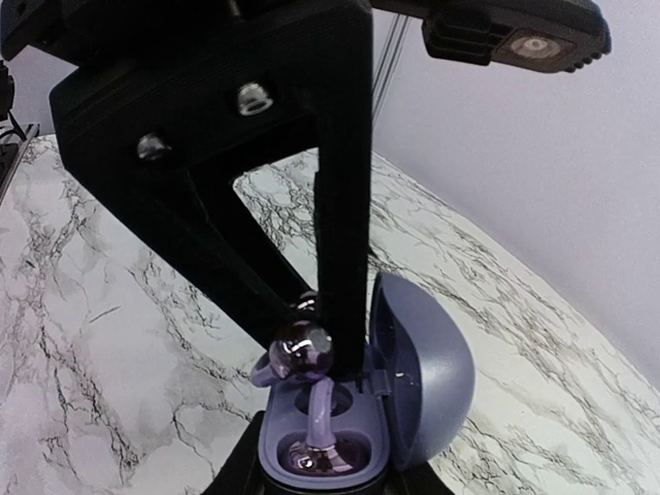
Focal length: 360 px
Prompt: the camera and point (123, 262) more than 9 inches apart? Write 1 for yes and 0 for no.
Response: 1

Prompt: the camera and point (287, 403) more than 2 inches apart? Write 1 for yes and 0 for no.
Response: 1

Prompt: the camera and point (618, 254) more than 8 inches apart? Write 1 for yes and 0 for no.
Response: 1

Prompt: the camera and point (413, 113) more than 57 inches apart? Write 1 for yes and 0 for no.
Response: 0

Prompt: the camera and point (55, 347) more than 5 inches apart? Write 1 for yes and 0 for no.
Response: 1

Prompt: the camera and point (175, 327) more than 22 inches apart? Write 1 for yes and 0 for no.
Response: 0

